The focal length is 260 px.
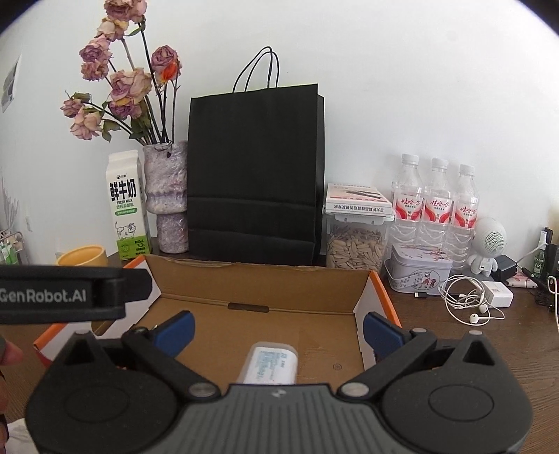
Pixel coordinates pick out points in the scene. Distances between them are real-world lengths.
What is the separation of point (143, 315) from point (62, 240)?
0.980 m

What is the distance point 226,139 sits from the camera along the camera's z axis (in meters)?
0.429

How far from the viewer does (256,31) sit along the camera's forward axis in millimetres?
421

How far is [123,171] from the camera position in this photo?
0.448 metres

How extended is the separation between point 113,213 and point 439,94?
0.718 metres

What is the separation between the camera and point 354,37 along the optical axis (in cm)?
37.9

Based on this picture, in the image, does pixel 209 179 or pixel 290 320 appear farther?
pixel 209 179

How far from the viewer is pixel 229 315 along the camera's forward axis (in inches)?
13.64

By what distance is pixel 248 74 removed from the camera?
0.458 meters

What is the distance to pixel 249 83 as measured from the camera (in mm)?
465

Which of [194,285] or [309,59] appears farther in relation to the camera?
[309,59]

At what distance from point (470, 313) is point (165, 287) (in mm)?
487

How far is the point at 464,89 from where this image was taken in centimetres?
35.2

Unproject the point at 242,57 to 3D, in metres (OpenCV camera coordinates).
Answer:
(-0.082, -0.431, 0.452)

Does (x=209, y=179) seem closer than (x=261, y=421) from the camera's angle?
No

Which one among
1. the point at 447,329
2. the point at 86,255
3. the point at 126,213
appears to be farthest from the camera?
the point at 126,213

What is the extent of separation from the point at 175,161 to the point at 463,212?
57.2 centimetres

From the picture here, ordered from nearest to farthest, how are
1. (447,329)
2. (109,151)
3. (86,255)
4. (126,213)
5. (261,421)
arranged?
(261,421) → (447,329) → (86,255) → (126,213) → (109,151)

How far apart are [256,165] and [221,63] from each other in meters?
0.300

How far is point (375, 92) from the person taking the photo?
417 millimetres

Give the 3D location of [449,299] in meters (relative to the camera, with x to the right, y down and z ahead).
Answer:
(0.290, 0.081, 0.372)

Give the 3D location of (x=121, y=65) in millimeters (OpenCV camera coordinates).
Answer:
(-462, -546, 501)

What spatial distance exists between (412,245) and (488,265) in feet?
0.642
